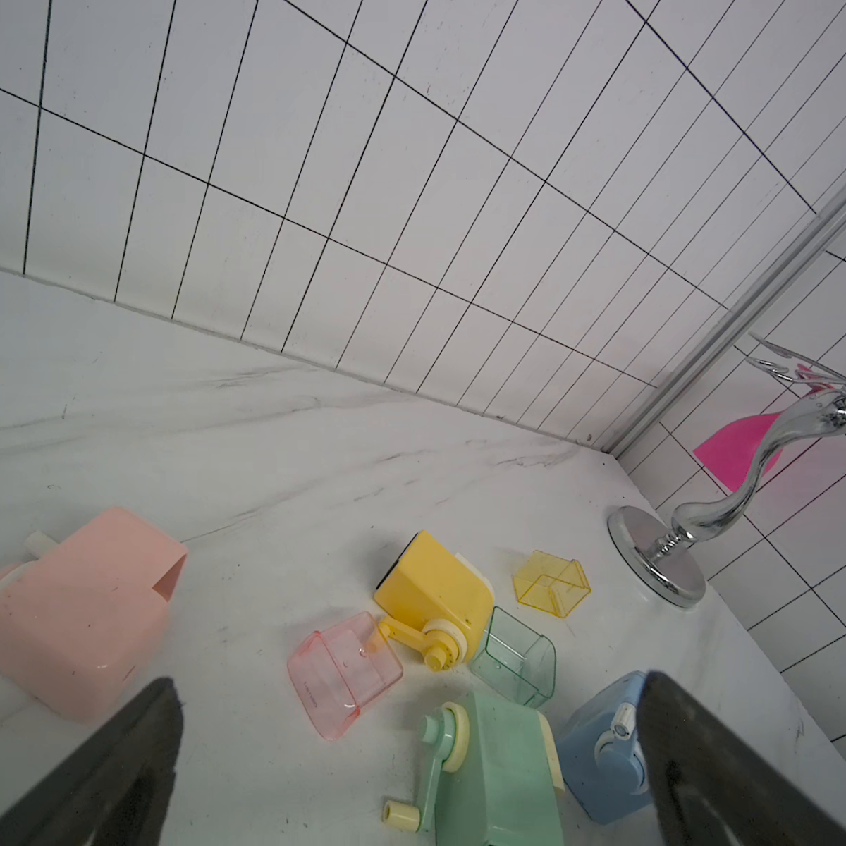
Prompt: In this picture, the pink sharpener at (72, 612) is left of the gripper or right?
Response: Left.

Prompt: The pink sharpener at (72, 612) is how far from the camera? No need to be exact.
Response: 22 centimetres.

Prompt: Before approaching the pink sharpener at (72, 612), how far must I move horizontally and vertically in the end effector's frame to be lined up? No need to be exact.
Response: Left 14 centimetres / down 8 centimetres.

